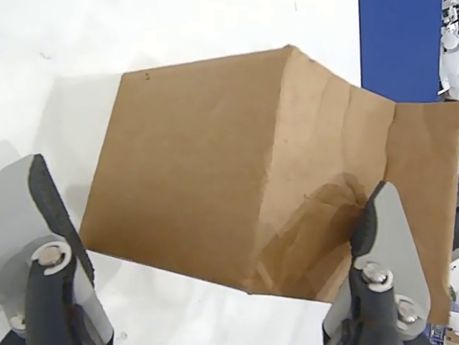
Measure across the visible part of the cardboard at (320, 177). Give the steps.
Real size ≈ 14.6 cm
Endpoints: (104, 142), (455, 200)
Size in pixels = √((455 − 104)² + (200 − 142)²) = 356 px
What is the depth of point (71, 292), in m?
0.08
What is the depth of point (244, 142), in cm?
11.1
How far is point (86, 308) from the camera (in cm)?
8.0
